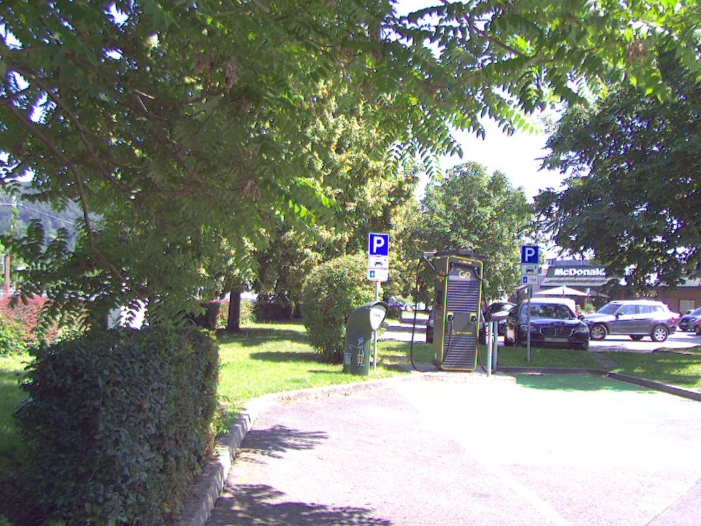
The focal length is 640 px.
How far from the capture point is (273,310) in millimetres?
32508

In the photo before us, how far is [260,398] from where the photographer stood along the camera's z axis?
8.72 meters

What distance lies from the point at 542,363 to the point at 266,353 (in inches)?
245

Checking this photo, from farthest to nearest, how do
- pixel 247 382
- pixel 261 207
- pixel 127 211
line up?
1. pixel 247 382
2. pixel 127 211
3. pixel 261 207

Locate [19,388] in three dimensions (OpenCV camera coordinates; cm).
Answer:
(-157, 57, 289)

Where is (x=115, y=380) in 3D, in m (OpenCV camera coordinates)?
(-1.12, 0.54, 2.94)

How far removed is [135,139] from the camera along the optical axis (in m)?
5.23

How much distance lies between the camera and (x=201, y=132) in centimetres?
431

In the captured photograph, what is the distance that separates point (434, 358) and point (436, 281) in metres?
1.52

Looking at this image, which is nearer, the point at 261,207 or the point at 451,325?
the point at 261,207

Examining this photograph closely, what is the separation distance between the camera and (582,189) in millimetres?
16545

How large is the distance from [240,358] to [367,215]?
729 centimetres

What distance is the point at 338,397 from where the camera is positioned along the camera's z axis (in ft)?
31.0

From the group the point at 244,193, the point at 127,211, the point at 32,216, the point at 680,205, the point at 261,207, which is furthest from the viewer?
the point at 680,205

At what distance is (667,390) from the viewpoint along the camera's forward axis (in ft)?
38.7

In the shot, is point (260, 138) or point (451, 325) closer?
point (260, 138)

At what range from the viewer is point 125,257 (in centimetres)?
657

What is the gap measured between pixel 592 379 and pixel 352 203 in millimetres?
6998

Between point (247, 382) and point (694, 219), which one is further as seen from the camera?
point (694, 219)

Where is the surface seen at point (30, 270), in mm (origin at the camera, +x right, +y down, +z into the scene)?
(-3119, 72, 6032)

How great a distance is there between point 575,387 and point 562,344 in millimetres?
5062

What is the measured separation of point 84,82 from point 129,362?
1378 mm

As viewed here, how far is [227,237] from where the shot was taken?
22.1 ft
